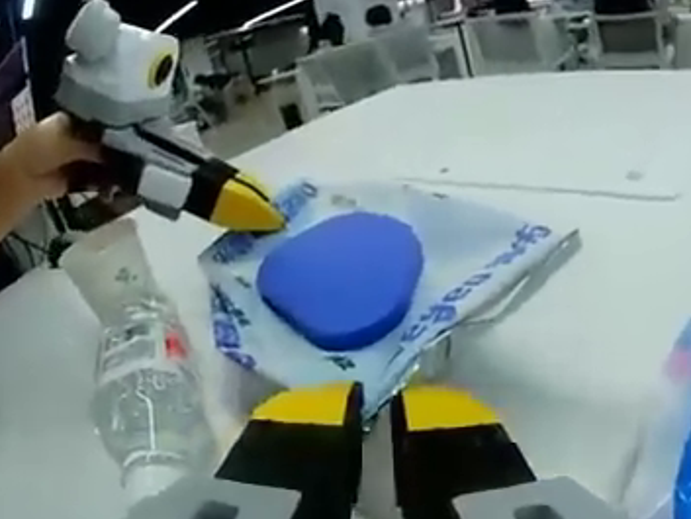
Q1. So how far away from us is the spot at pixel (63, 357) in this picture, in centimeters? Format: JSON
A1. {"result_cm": 31.3}

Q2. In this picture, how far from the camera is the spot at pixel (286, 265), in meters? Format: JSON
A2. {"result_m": 0.225}

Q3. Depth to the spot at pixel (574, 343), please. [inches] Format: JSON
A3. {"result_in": 7.5}

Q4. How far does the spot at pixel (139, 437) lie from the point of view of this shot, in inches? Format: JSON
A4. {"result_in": 6.1}

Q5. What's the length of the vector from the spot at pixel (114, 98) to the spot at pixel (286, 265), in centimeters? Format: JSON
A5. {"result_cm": 15.0}

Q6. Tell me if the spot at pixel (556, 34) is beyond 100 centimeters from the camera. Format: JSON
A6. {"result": true}

